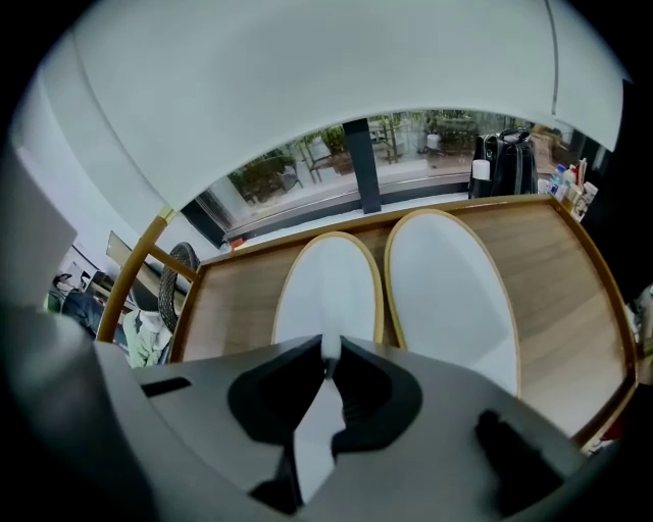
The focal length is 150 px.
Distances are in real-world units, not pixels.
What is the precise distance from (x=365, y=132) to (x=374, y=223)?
16.75 inches

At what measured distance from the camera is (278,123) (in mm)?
343

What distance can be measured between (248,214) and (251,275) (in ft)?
3.273

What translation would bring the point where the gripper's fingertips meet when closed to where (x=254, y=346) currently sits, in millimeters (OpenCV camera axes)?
(-81, 48, 50)

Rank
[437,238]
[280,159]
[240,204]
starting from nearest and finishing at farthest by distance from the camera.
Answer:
[437,238] → [280,159] → [240,204]

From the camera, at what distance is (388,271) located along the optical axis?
0.464ft

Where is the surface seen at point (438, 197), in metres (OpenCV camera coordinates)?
(0.483, -0.282, 0.575)

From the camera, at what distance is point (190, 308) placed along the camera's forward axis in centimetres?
22.4

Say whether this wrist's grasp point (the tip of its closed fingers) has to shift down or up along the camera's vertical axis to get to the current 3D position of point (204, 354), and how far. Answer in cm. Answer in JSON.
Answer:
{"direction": "down", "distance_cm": 8.7}

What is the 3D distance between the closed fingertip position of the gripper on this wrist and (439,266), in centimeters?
12.4

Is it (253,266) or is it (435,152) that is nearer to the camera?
(253,266)

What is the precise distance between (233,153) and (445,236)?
0.611 meters

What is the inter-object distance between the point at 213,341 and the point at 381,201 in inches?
28.20

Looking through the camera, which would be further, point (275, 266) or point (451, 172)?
point (451, 172)

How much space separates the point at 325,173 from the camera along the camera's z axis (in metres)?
0.756

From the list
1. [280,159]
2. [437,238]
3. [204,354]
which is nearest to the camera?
[437,238]

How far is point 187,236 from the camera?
65.7 cm

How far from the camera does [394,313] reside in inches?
4.93

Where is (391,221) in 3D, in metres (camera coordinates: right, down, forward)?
(0.070, -0.044, 0.167)

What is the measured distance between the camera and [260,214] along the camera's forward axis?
0.907 m

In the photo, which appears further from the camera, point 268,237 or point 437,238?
point 268,237

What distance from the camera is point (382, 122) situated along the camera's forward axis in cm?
54.7

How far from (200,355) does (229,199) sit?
1090 mm

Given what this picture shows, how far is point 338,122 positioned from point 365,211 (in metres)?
0.363

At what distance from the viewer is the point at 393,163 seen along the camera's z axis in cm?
69.3

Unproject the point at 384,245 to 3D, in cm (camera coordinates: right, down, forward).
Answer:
(6.0, -1.7, 16.5)

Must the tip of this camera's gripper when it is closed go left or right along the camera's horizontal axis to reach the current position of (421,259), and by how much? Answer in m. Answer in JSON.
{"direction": "right", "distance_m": 0.095}
